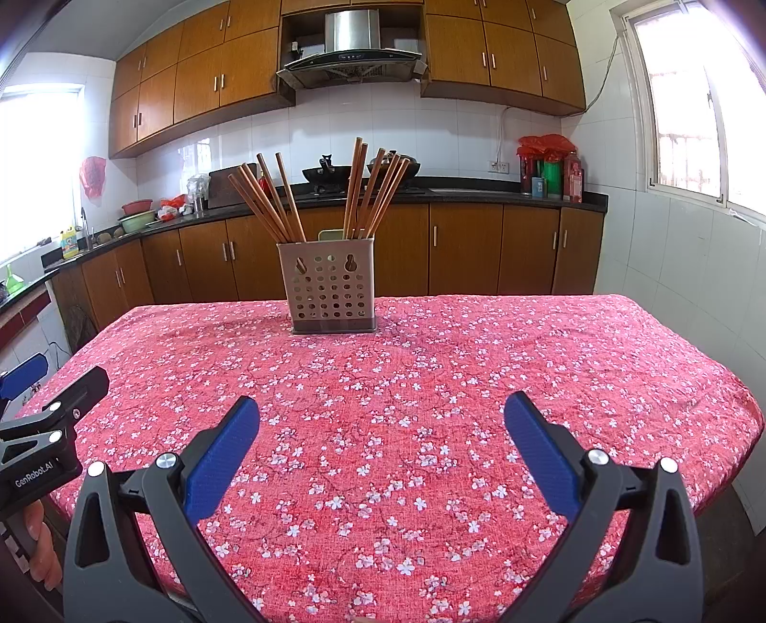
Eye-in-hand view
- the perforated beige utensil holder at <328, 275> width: 5.0 inches.
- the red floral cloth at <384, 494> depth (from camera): 7.9 inches.
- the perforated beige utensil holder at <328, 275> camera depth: 15.9 inches.
